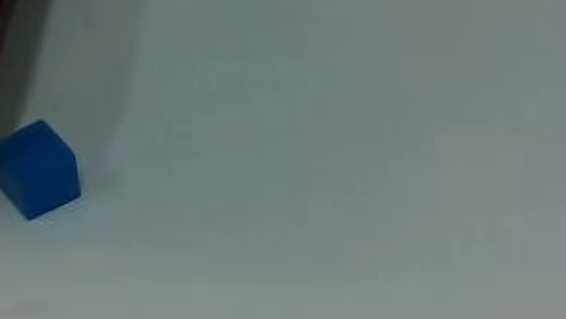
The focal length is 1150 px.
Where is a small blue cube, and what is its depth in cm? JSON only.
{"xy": [36, 170], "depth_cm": 51.7}
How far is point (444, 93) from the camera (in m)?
0.582
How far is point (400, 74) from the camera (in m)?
0.593
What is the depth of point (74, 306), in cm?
50.0
